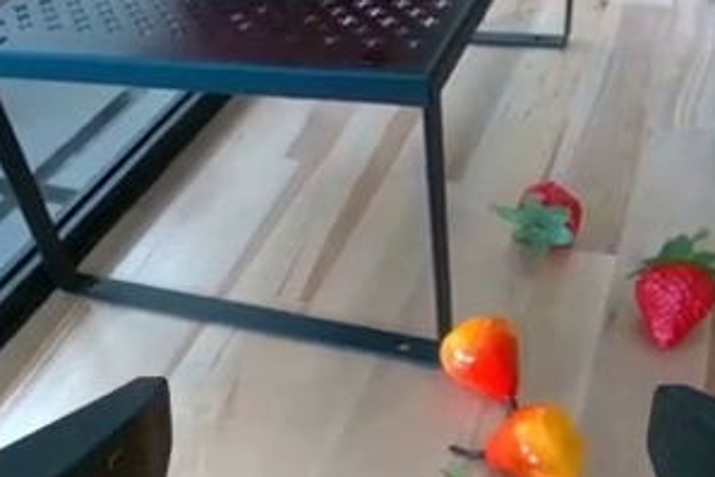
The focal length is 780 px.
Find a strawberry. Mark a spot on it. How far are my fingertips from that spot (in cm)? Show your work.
Where the fingertips would meet: at (420, 432), depth ≈ 11.0 cm
Strawberry: at (682, 274), depth ≈ 32.2 cm
Ahead = object depth - fingertip depth = 32.2 - 11.0 = 21.2 cm
Right of the fingertips ≈ 12.9 cm
Down from the fingertips ≈ -2.8 cm
Distance = sqrt(ahead^2 + right^2 + down^2) = sqrt(21.2^2 + 12.9^2 + (-2.8)^2) = 25.0 cm
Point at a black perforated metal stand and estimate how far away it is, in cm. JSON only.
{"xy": [346, 25], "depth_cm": 28.8}
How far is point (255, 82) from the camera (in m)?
0.277
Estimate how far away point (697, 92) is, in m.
0.474
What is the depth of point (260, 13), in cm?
30.7
